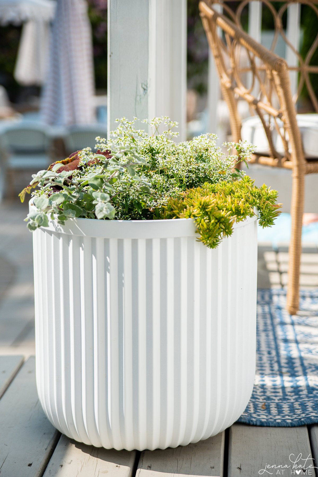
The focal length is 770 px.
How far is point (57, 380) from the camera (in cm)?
142.5
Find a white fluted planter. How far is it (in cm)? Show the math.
Position in the image: (144, 330)
Opposite edges: (119, 221), (168, 444)
Span in the image = sqrt((168 - 119)^2 + (444 - 221)^2) = 228 px
Real span ≈ 41.0 cm
Depth = focal length * real span / span in the image = 770 * 41.0 / 228 = 138.5 cm
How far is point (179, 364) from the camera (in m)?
1.37
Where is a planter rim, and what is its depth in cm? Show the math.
Position in the image: (130, 227)
Opposite edges: (42, 229), (256, 219)
Span in the image = sqrt((256 - 42)^2 + (229 - 219)^2) = 214 px
Real span ≈ 37.1 cm
Depth = focal length * real span / span in the image = 770 * 37.1 / 214 = 133.5 cm
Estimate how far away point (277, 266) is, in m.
2.46
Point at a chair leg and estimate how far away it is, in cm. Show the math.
Position in the image: (296, 243)
Opposite edges: (291, 314), (299, 171)
Span in the image = sqrt((299 - 291)^2 + (314 - 171)^2) = 143 px
Real span ≈ 37.0 cm
Depth = focal length * real span / span in the image = 770 * 37.0 / 143 = 199.2 cm
